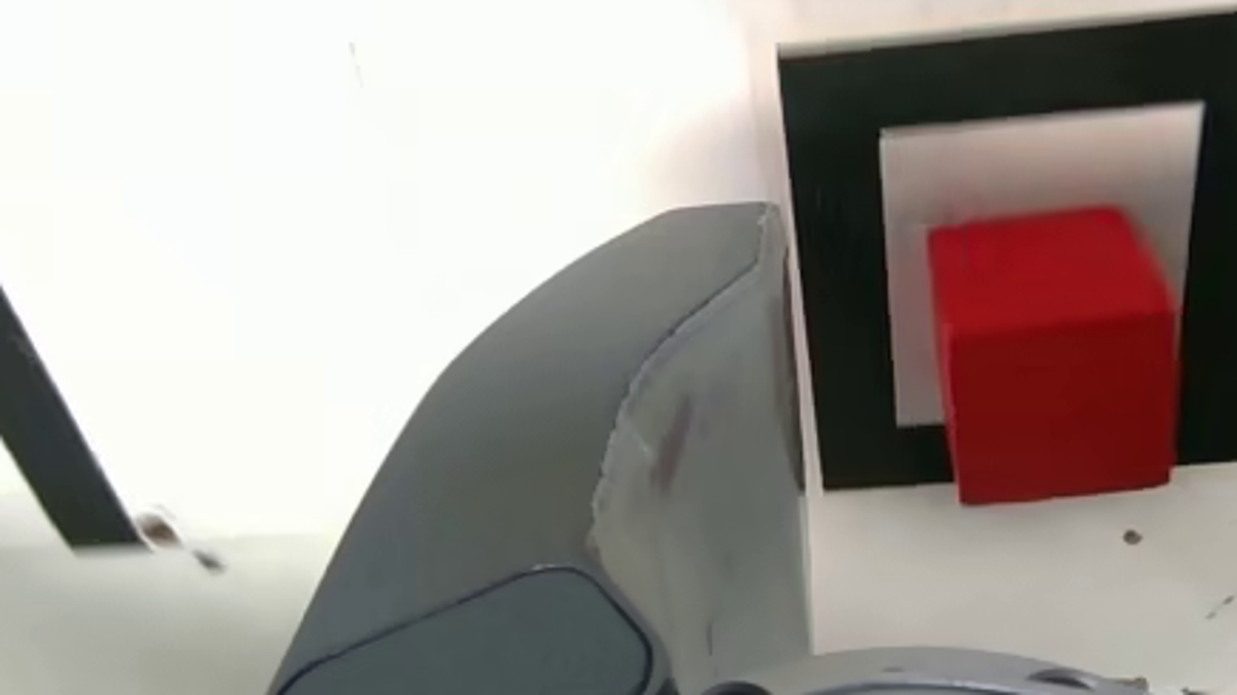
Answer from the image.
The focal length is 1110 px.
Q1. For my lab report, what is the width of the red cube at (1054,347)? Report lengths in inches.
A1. 1.6 in

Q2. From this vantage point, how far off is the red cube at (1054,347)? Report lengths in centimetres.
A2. 19.3 cm

